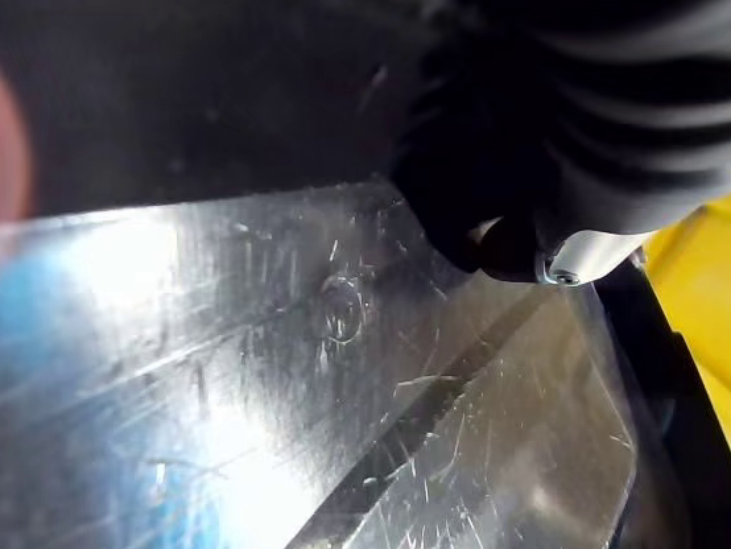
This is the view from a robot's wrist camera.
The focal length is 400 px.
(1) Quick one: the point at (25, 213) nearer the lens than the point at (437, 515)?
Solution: Yes
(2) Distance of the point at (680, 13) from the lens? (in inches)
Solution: 1.7
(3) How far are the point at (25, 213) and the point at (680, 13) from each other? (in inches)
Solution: 2.8
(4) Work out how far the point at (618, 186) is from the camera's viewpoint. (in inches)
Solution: 2.4
